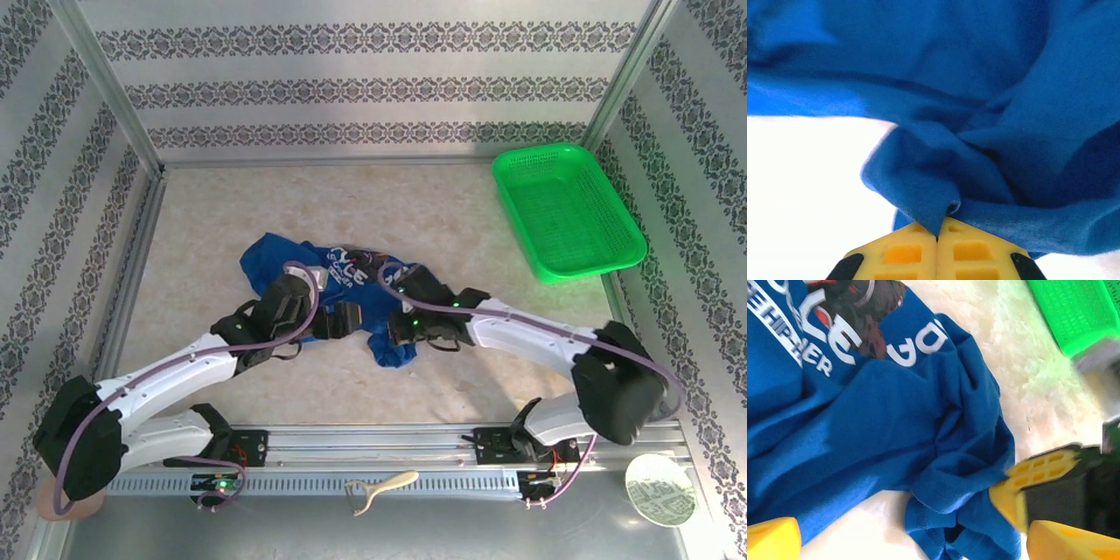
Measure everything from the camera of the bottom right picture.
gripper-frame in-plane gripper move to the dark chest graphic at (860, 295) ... 4.1 centimetres left / 8.5 centimetres up
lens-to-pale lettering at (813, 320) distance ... 17.2 centimetres
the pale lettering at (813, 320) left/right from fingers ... 6.8 centimetres left
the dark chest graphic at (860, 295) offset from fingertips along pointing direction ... 15.6 centimetres
